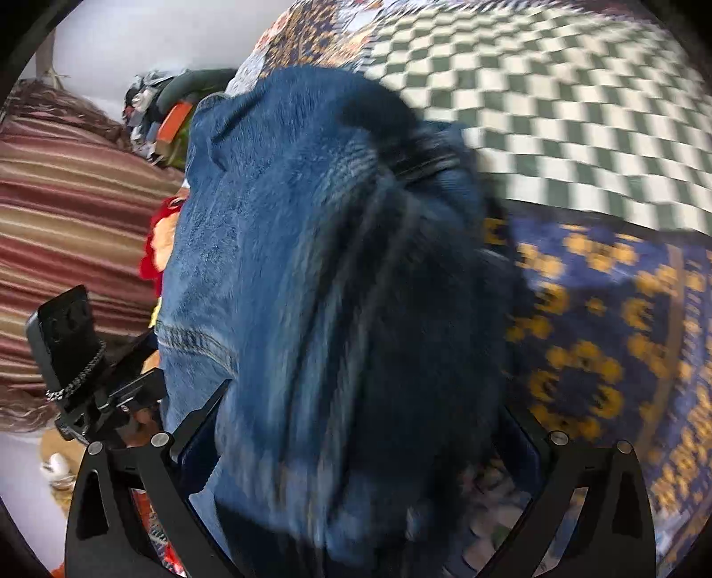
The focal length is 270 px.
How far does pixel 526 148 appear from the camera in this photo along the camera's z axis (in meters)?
0.09

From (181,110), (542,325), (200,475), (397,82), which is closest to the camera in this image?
(200,475)

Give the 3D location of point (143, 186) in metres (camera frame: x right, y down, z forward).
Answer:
(-1.365, -0.721, 1.213)

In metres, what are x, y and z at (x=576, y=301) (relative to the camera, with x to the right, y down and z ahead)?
(0.079, 0.000, 0.077)

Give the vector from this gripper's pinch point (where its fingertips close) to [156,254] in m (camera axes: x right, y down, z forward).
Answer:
(-0.519, -0.156, 0.421)

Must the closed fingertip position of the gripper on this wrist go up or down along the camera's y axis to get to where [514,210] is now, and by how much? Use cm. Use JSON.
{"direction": "up", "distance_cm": 7.3}

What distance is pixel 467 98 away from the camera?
102mm

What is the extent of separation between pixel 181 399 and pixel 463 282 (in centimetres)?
15.4

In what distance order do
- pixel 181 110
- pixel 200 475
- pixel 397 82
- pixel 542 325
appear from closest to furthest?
1. pixel 200 475
2. pixel 542 325
3. pixel 397 82
4. pixel 181 110

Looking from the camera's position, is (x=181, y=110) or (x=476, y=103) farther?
(x=181, y=110)

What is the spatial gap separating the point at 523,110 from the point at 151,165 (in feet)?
6.39

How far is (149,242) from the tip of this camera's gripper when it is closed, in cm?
77.1

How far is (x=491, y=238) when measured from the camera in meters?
0.10

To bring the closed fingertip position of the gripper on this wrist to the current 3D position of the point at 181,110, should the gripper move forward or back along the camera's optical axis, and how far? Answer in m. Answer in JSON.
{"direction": "forward", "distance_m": 0.820}

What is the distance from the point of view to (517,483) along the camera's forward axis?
0.06 m

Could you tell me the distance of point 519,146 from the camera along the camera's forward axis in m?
0.09

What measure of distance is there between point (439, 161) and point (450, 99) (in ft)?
0.19

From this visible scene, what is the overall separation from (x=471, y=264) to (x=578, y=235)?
49 millimetres

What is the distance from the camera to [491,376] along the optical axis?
8.2 centimetres

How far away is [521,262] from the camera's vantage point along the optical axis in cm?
9.2

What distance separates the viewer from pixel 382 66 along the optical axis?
123mm

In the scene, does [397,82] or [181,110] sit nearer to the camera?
[397,82]

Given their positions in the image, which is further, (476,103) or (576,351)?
(476,103)

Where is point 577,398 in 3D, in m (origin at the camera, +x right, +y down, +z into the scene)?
(0.083, 0.037, 0.074)

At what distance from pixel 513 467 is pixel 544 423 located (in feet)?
0.08

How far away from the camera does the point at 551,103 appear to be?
0.08 metres
